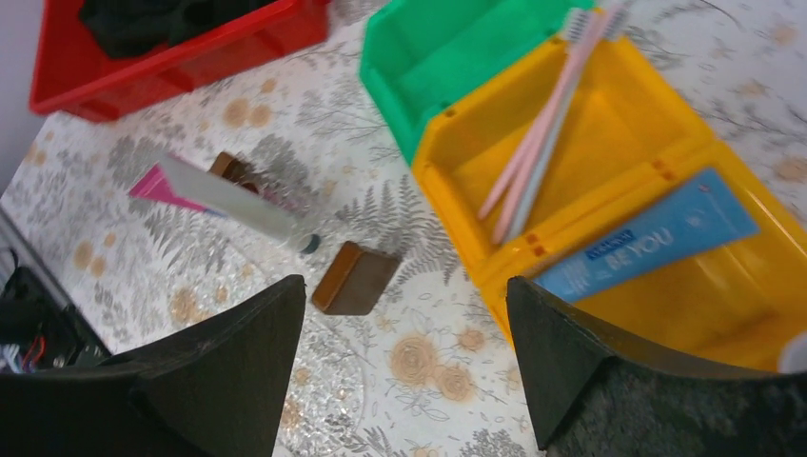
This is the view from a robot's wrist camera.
### The yellow bin seen at (716, 305) closer than 10 cm to the fingertips? (Y/N)
N.

### Q: lateral offset of the brown block seen at (363, 268) from the end effector's fingertips.
Left by 3.5 cm.

### what sideways move puts the gripper in line with the blue tube seen at (698, 219)?
Right by 17.8 cm.

